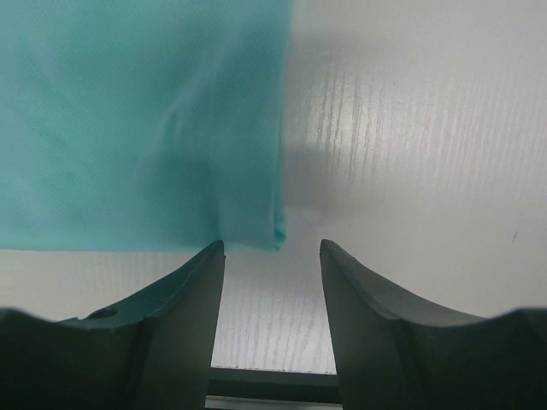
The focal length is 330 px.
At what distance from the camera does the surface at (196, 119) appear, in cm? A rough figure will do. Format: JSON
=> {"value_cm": 14}
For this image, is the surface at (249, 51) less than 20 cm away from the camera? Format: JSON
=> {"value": true}
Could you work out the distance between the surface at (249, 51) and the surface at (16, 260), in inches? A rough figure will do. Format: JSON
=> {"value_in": 6}
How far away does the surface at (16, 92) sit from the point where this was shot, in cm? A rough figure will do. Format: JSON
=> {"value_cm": 14}
